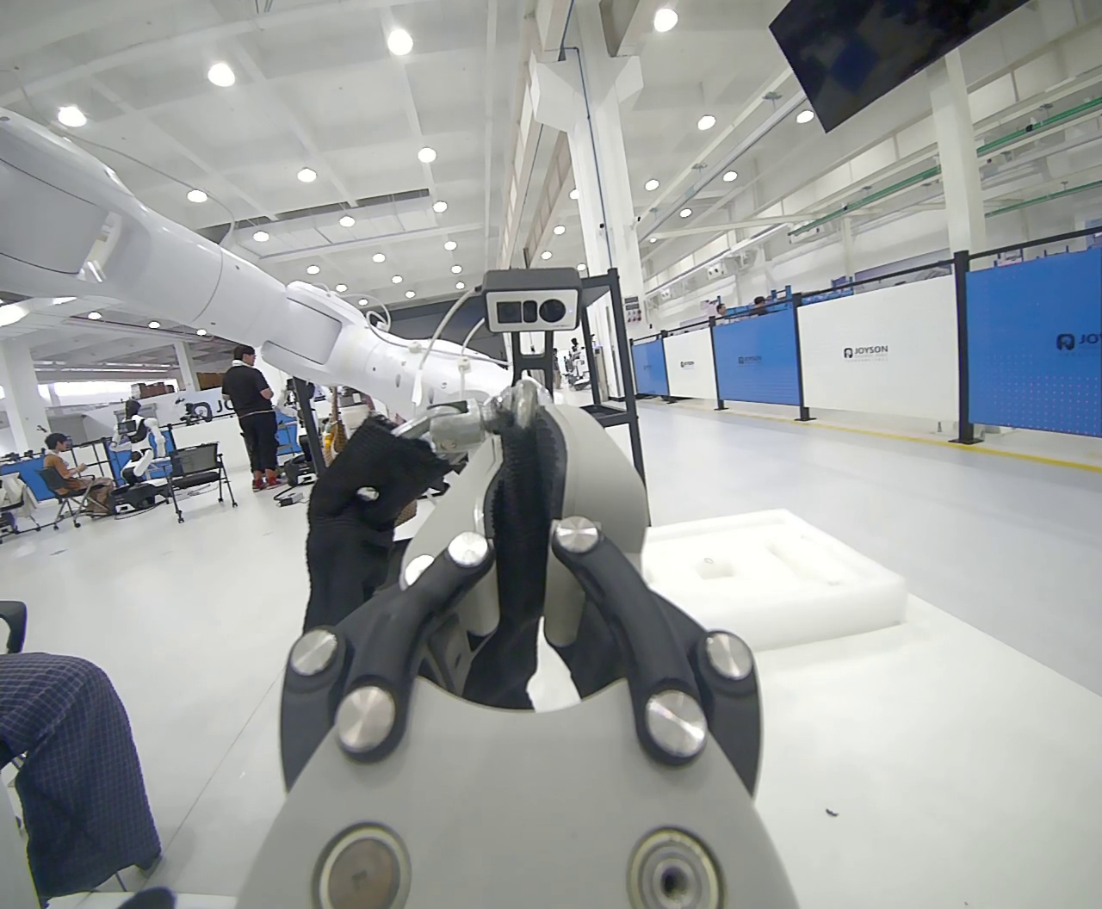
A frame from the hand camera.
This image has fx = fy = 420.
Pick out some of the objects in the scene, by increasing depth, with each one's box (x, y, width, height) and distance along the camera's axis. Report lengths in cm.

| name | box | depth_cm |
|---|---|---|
| white foam block | [642, 510, 265, 141] | 43.0 |
| white barrier panel | [798, 275, 160, 144] | 278.0 |
| blue barrier panel | [713, 308, 87, 97] | 404.0 |
| black folding chair | [167, 442, 71, 81] | 413.7 |
| white humanoid robot | [111, 399, 55, 87] | 429.5 |
| white barrier panel | [664, 326, 52, 73] | 507.8 |
| blue barrier panel | [632, 337, 38, 59] | 582.8 |

